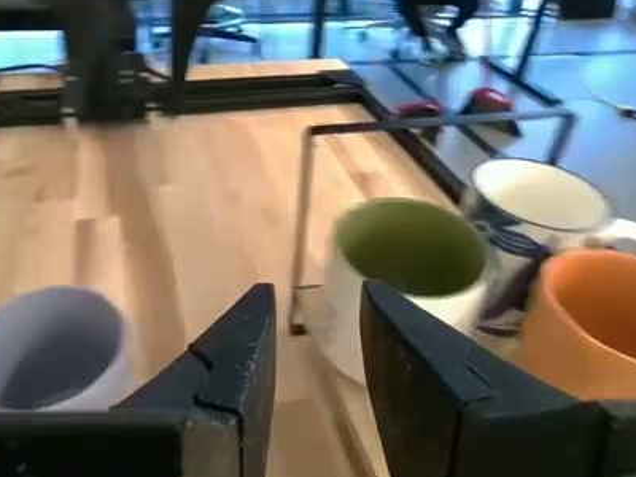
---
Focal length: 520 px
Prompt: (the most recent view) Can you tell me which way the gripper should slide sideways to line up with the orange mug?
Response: right

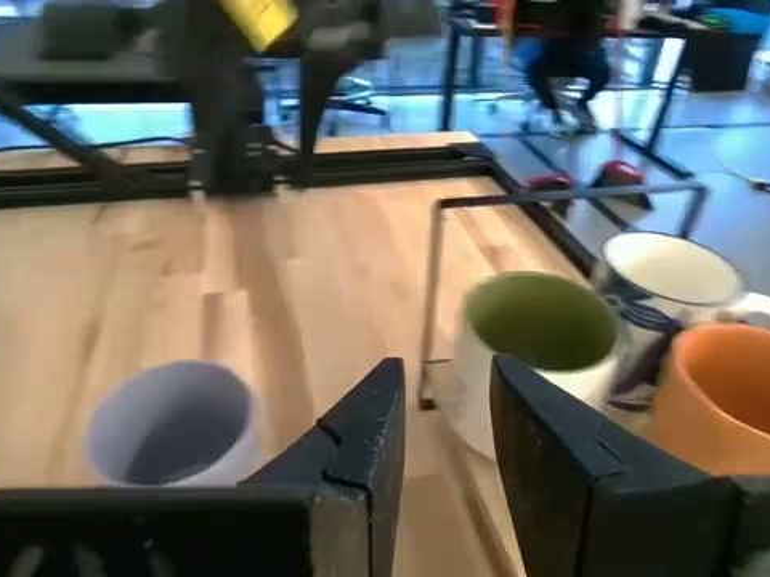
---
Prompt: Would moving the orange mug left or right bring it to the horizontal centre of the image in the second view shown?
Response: left

